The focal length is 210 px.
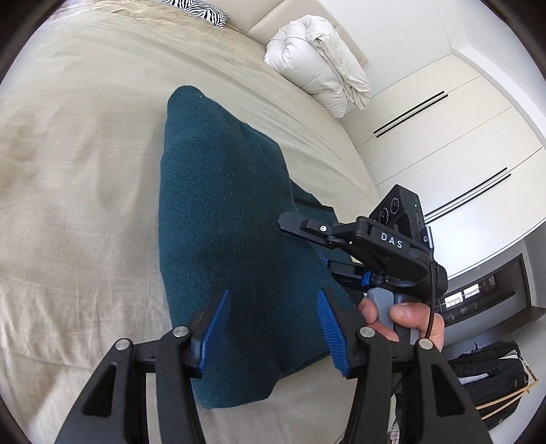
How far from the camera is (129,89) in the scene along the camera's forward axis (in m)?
0.18

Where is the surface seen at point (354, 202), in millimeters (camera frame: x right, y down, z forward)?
(247, -104, 596)

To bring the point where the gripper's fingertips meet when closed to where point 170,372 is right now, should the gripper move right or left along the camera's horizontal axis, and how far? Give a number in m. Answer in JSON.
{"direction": "left", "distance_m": 0.032}

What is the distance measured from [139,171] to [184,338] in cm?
16.7

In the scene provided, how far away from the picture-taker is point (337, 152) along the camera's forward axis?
72.6 cm

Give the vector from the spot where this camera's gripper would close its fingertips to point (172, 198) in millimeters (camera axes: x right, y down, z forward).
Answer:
(-77, -64, 17)

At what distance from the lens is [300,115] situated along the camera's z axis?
625mm

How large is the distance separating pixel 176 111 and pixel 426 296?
0.33 metres

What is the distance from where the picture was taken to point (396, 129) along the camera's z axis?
1555 millimetres

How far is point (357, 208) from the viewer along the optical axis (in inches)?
23.13

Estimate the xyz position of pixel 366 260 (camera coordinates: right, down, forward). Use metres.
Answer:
(0.079, 0.020, 0.163)

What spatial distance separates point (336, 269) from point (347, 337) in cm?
14.9

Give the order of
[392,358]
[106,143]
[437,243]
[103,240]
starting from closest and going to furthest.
[392,358] → [103,240] → [106,143] → [437,243]

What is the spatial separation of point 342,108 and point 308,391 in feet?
4.54

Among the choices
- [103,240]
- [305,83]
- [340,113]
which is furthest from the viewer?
[340,113]

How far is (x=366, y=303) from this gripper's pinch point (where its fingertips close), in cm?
10.1

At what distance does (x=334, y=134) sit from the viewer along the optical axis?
853 millimetres

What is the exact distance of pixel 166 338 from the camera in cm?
6.7

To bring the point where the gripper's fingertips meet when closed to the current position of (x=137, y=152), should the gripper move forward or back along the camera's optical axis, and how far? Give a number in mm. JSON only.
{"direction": "forward", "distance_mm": 36}

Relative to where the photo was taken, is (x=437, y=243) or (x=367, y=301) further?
(x=437, y=243)

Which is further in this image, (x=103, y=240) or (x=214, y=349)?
(x=103, y=240)

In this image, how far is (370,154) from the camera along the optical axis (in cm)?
174.2

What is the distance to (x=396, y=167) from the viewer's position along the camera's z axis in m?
1.56

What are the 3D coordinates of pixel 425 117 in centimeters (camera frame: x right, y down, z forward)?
(144.0, -112.1, 133.3)

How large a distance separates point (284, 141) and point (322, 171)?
139 millimetres

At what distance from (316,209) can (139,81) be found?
1.138 feet

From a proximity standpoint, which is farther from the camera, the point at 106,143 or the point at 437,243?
the point at 437,243
